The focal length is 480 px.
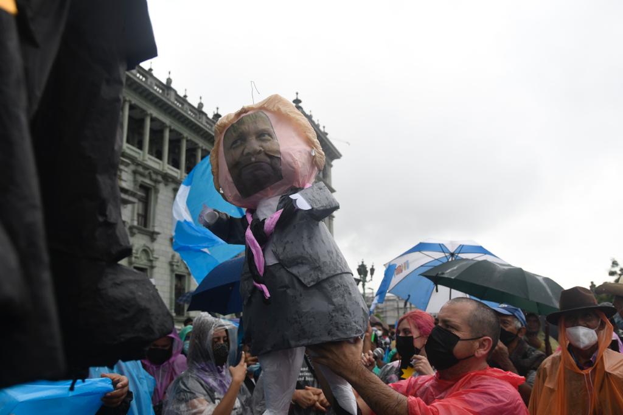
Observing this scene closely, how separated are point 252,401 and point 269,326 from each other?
4.75 ft

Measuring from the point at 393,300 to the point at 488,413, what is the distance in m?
45.3

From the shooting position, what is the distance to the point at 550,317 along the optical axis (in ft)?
12.3

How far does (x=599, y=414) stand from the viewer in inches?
126

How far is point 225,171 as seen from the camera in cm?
263

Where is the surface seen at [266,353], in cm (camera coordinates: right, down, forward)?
(-20, 66, 216)

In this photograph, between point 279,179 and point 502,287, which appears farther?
point 502,287

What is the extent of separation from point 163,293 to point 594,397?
22646 mm

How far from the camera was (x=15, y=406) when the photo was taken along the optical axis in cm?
222

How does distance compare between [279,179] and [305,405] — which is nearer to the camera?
[279,179]

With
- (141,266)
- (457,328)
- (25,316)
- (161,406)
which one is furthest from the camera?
(141,266)

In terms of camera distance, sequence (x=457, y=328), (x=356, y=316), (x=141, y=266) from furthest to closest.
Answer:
(x=141, y=266)
(x=457, y=328)
(x=356, y=316)

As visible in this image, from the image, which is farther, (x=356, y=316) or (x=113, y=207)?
(x=356, y=316)

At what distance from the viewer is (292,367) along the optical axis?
220 cm

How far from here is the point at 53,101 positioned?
39.2 inches

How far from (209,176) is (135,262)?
59.5 ft

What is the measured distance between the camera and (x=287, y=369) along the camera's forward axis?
7.17ft

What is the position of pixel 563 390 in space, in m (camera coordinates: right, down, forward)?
(1.83, 1.32, 3.46)

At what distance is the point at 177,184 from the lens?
2612 cm

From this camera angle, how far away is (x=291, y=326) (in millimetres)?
2057

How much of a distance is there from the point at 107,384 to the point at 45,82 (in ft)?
7.87

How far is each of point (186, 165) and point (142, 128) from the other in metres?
4.10

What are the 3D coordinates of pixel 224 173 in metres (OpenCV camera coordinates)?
(-0.48, -0.19, 2.63)
